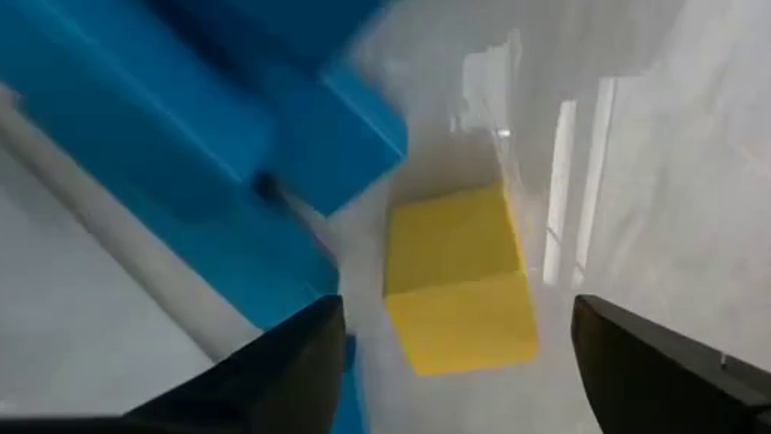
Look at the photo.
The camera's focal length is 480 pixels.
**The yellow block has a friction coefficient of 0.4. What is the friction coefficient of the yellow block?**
The yellow block's friction coefficient is 0.4.

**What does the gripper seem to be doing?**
It seems to be reaching down to pick up a yellow block.

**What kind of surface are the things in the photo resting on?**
They are on a pale grey, slightly shiny surface.

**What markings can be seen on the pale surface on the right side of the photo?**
Two white stripes

